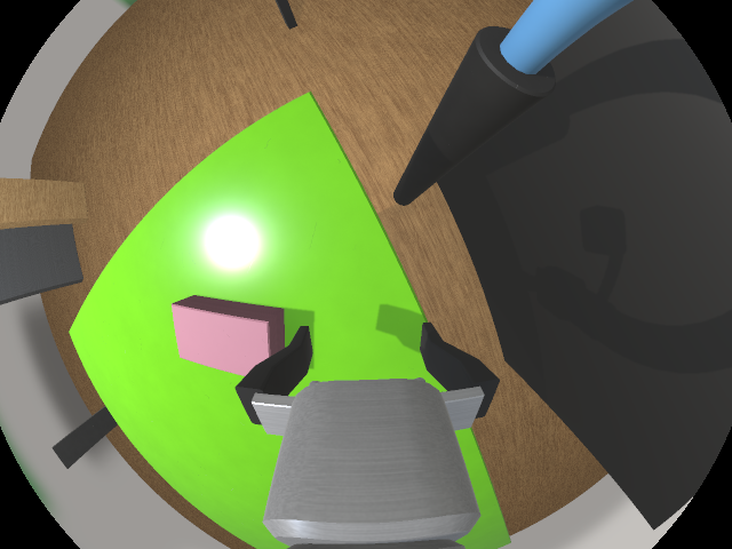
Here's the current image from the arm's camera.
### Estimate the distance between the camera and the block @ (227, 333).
The camera sees the block @ (227, 333) at a depth of 160 mm.

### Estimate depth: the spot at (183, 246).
In camera coordinates, the spot at (183, 246) has a depth of 186 mm.

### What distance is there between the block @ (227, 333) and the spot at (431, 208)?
The estimated distance from the spot at (431, 208) to the block @ (227, 333) is 1010 mm.

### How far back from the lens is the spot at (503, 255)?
From the viewpoint of this photo, the spot at (503, 255) is 723 mm away.

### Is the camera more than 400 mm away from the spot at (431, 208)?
Yes

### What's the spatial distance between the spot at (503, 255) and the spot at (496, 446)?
The segment joining the spot at (503, 255) and the spot at (496, 446) has a length of 1440 mm.

